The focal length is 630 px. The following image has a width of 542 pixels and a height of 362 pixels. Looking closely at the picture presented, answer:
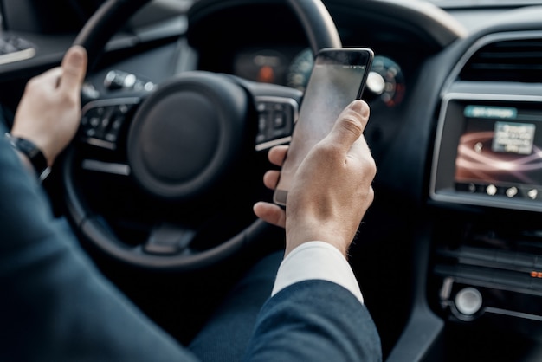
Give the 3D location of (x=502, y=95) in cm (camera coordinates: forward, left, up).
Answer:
(101, -37, 14)

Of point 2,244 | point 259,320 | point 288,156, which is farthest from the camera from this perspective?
point 288,156

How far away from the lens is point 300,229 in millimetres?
603

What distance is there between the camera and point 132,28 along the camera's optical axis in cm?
159

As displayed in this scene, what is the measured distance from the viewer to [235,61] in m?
1.48

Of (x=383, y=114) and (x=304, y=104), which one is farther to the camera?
(x=383, y=114)

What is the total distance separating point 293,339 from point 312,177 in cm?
17

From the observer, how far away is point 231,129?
96 cm

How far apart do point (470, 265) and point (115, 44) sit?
95cm

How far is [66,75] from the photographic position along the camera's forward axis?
1.04m

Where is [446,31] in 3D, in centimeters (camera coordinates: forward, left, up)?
(113, -32, 27)

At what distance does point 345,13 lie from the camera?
1187 mm

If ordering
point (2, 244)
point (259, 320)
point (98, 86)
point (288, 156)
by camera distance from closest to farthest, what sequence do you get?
1. point (2, 244)
2. point (259, 320)
3. point (288, 156)
4. point (98, 86)

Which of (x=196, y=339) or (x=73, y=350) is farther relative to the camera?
(x=196, y=339)

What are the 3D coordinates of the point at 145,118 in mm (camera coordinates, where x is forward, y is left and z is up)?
(1026, 206, 102)

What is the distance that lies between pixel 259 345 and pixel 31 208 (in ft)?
0.75

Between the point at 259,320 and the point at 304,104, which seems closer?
the point at 259,320

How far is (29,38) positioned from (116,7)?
1.85 ft

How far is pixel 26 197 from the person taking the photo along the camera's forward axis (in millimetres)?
389

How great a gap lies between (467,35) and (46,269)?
95 cm

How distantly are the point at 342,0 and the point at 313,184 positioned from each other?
0.64 meters

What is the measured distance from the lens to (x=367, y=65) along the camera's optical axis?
704 millimetres

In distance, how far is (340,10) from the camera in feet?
3.83
